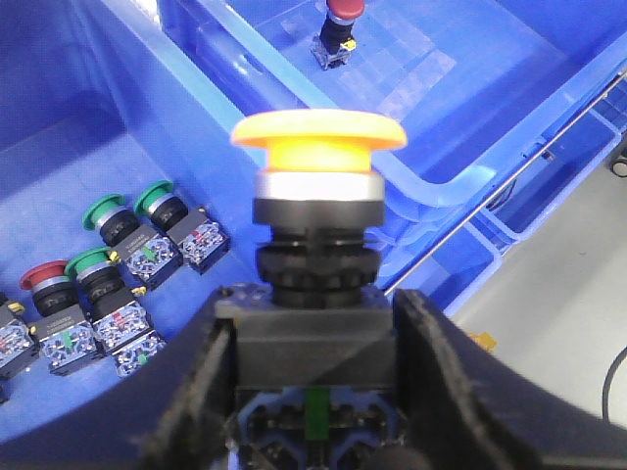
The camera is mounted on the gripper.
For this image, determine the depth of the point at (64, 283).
349 millimeters

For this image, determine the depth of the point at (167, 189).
399 millimeters

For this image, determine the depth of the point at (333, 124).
80 millimeters

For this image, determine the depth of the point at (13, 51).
359 millimeters

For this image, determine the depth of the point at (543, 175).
1211 millimeters

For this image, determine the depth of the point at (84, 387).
345 millimeters

